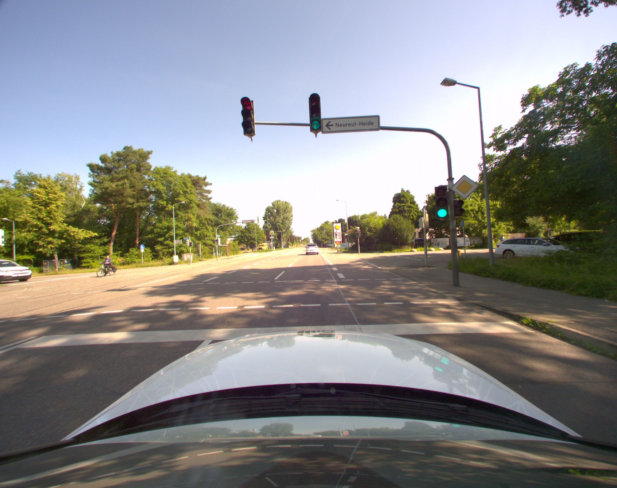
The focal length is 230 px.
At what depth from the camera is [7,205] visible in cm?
2933

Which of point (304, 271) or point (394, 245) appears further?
point (394, 245)

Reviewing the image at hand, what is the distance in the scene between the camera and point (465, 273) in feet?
35.9

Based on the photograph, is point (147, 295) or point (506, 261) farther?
point (506, 261)

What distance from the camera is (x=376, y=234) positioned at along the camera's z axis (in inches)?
1370

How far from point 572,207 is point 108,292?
75.0 ft

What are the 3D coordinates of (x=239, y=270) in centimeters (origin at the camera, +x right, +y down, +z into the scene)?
(-488, 179, 1532)

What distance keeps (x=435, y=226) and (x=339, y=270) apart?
2678 cm

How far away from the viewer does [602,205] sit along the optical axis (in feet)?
33.3

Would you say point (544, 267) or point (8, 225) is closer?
point (544, 267)

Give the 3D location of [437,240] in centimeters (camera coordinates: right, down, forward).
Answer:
(1791, -33, 3309)

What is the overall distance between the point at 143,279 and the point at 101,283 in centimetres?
201

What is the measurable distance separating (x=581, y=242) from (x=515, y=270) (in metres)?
3.74

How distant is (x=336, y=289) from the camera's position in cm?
776

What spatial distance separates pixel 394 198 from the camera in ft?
130

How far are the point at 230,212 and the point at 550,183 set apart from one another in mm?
59680

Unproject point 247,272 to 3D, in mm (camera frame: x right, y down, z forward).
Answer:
(-3800, 1730, 13483)

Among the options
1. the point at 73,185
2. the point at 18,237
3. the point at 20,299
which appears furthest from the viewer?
the point at 73,185

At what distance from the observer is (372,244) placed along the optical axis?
35.3 metres

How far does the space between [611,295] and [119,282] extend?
1991 cm

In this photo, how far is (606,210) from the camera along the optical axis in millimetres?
9914

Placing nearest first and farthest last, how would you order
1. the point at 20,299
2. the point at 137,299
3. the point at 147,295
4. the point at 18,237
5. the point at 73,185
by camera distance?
the point at 137,299 → the point at 147,295 → the point at 20,299 → the point at 18,237 → the point at 73,185

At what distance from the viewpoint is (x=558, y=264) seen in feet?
28.8
